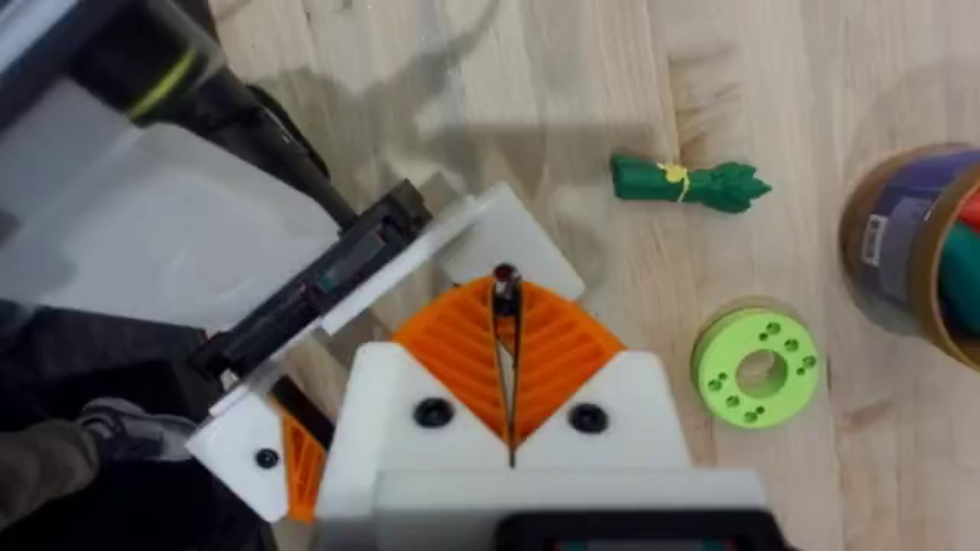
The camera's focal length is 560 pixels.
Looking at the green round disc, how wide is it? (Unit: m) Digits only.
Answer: 0.086
